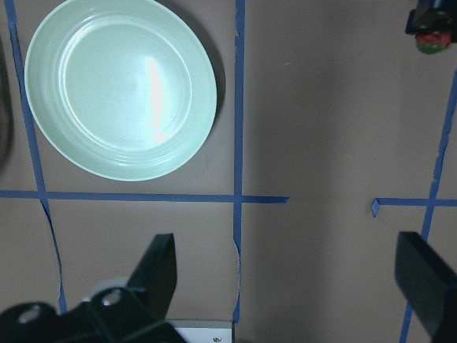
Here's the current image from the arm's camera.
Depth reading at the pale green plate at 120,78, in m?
0.398 meters
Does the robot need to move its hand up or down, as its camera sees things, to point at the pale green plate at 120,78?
Up
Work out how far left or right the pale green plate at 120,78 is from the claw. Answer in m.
0.167 meters left
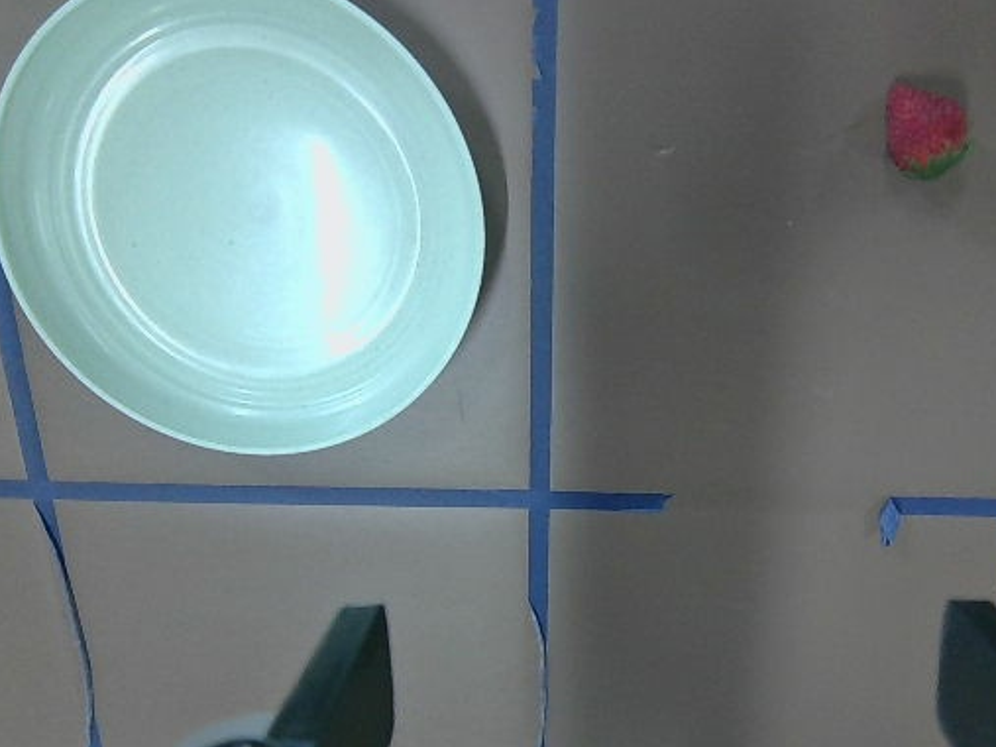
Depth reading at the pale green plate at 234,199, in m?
0.385 meters
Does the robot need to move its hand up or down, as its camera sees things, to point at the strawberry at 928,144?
Up
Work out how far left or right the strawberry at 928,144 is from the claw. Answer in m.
0.113 meters right
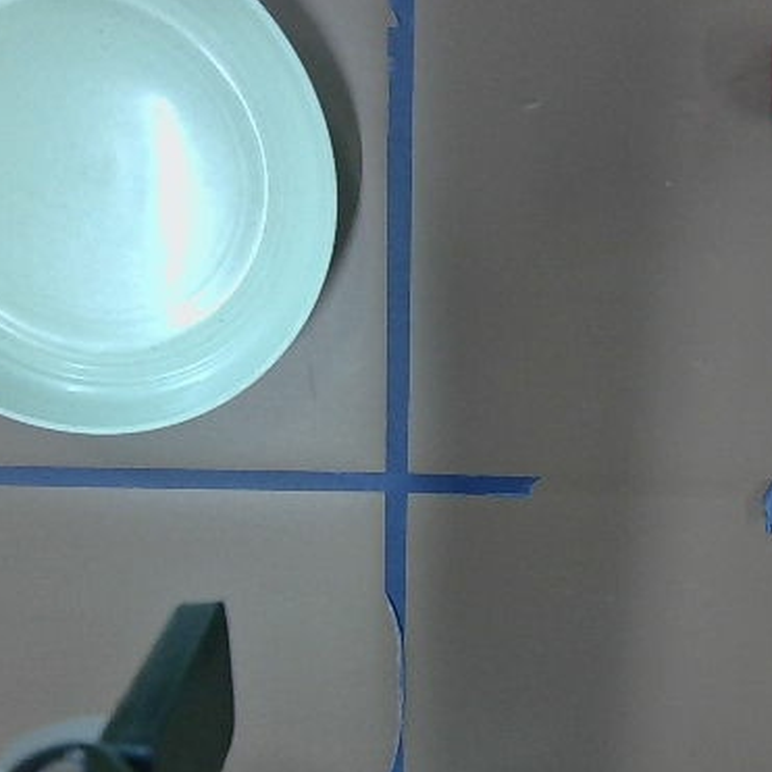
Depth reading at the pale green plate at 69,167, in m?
0.379 meters
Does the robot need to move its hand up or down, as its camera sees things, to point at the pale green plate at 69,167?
Up
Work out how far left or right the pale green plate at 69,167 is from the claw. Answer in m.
0.165 meters left
